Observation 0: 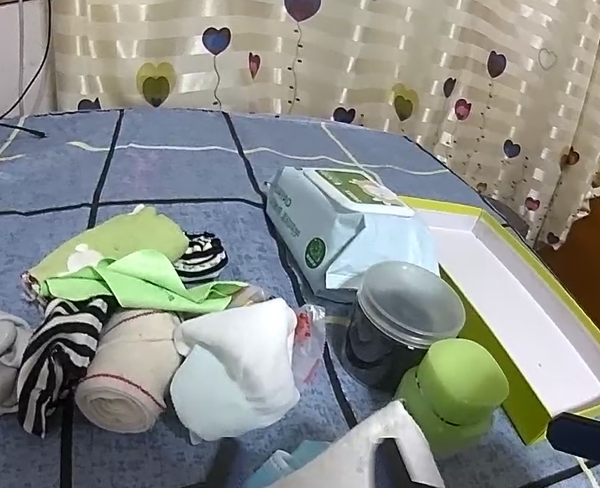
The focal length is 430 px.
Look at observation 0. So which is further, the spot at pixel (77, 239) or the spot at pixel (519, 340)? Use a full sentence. Comparing the spot at pixel (77, 239) with the spot at pixel (519, 340), the object at greater depth is the spot at pixel (519, 340).
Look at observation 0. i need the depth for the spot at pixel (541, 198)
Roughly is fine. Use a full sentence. The camera sees the spot at pixel (541, 198) at a depth of 1014 mm.
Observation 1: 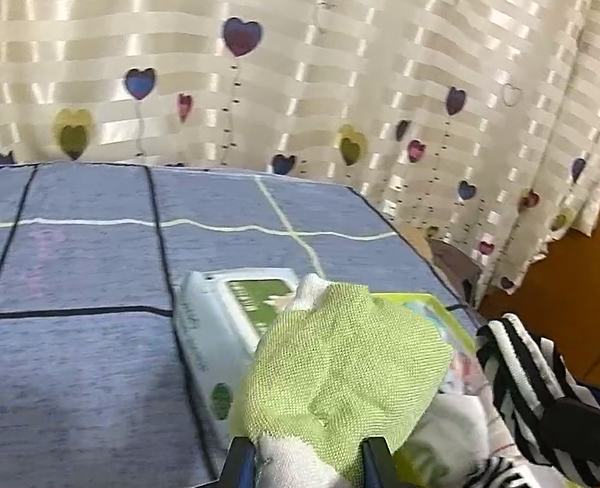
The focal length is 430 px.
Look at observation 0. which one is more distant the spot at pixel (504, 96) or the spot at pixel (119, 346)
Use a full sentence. When the spot at pixel (504, 96) and the spot at pixel (119, 346) are compared by camera distance, the farther is the spot at pixel (504, 96).
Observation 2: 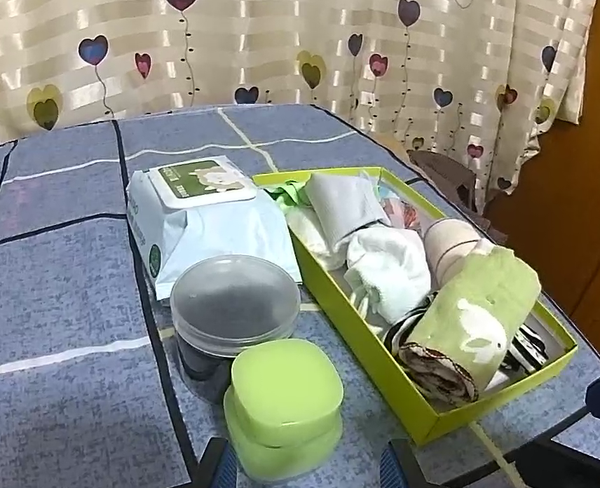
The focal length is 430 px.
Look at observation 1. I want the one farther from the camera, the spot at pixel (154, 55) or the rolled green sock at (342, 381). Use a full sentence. Comparing the spot at pixel (154, 55) with the rolled green sock at (342, 381), the object at greater depth is the spot at pixel (154, 55).
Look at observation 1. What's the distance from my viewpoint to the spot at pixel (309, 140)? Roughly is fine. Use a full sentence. The range from the camera to the spot at pixel (309, 140) is 748 mm.
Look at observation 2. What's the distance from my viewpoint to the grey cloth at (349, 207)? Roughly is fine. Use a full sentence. The grey cloth at (349, 207) is at a depth of 323 mm.
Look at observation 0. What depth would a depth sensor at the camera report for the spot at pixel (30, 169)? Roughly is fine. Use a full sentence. The scene depth at the spot at pixel (30, 169) is 415 mm.
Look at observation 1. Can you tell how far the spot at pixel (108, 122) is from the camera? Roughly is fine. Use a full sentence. Along the camera's viewing axis, the spot at pixel (108, 122) is 545 mm out.
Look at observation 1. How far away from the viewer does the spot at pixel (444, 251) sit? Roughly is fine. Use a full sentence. The camera sees the spot at pixel (444, 251) at a depth of 1032 mm.
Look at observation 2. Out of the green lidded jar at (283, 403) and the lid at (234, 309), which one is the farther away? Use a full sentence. Of the green lidded jar at (283, 403) and the lid at (234, 309), the more distant from the viewpoint is the lid.
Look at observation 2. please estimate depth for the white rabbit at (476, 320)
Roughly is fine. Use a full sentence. The distance between the lens and the white rabbit at (476, 320) is 240 mm.
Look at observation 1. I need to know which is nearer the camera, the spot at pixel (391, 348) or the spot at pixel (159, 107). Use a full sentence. Comparing how far the spot at pixel (391, 348) and the spot at pixel (159, 107) are from the camera, the nearer is the spot at pixel (391, 348).
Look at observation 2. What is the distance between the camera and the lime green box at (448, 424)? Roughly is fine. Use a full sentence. Looking through the camera, the lime green box at (448, 424) is about 219 mm away.
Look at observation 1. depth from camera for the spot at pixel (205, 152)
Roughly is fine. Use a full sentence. The spot at pixel (205, 152) sits 713 mm from the camera.
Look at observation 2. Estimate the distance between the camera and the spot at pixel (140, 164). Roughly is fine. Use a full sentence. Relative to the camera, the spot at pixel (140, 164) sits at a depth of 483 mm.
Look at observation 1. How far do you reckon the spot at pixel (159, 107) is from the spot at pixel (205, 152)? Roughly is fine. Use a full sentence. A string stretched from the spot at pixel (159, 107) to the spot at pixel (205, 152) would measure 146 mm.
